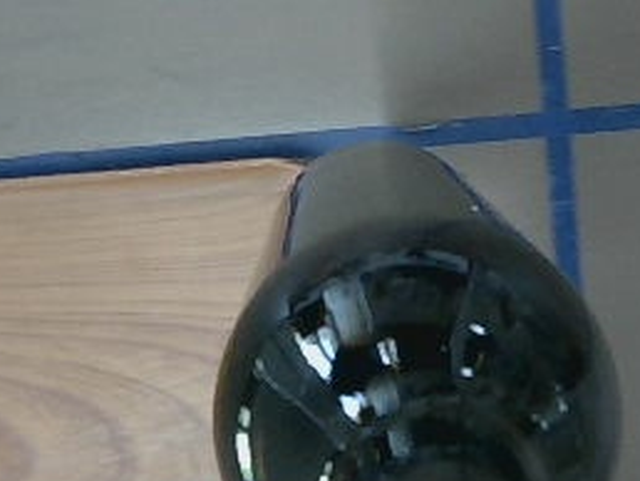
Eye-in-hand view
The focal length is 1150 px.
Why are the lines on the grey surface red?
The lines on the grey surface are blue, not red.
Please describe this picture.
A shiny dark rounded object is seen up close beside a piece of light wood, with a grey surface crossed by blue lines behind them.
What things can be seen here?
A shiny dark rounded object, a wooden surface, and blue lines on grey
From where this photo was taken, how far away is the point near (x=422, y=410)? Measure in cm. Leave out the unit.
17.9
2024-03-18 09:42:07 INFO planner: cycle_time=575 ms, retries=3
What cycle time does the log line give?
575 ms
